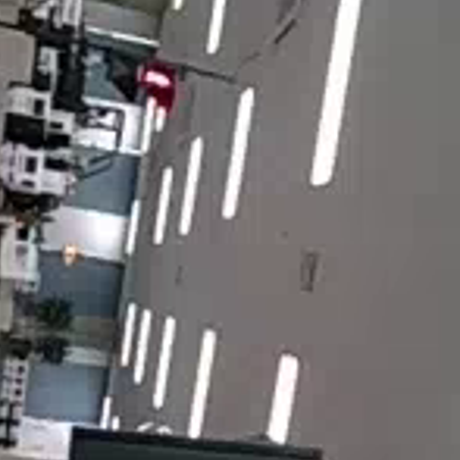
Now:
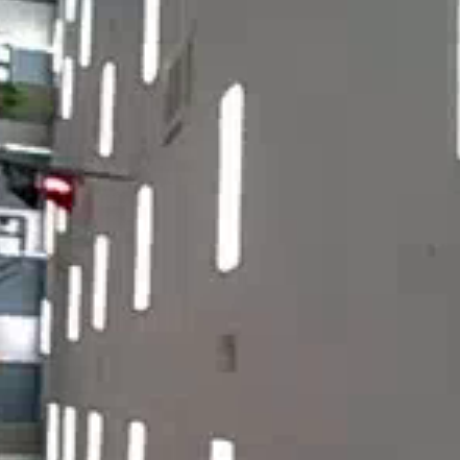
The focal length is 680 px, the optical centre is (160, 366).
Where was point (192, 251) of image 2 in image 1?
[287, 162]
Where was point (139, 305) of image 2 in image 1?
[226, 212]
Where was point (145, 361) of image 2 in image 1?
[225, 270]
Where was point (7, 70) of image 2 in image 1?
out of view
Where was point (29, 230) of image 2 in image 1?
[126, 124]
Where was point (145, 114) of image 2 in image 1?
[258, 11]
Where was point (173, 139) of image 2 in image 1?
[283, 40]
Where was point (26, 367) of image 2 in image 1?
[110, 264]
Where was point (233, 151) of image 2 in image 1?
[344, 57]
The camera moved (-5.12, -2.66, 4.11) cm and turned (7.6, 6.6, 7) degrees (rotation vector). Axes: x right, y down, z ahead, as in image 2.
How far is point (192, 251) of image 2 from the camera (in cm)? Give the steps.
Same point in image 1: (287, 162)
Lens distortion: small
With the camera's turn undone = (287, 162) rotated by (-7.6, -6.6, -7) degrees = (186, 250)
Shift in x = 186 - 192 = -6 px, too small to triangulate
Depth ≈ 535.8 cm
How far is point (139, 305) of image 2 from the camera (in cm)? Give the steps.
Same point in image 1: (226, 212)
Lens distortion: small
With the camera's turn undone = (226, 212) rotated by (-7.6, -6.6, -7) degrees = (134, 303)
Shift in x = 134 - 139 = -5 px, too small to triangulate
Depth ≈ 678.7 cm
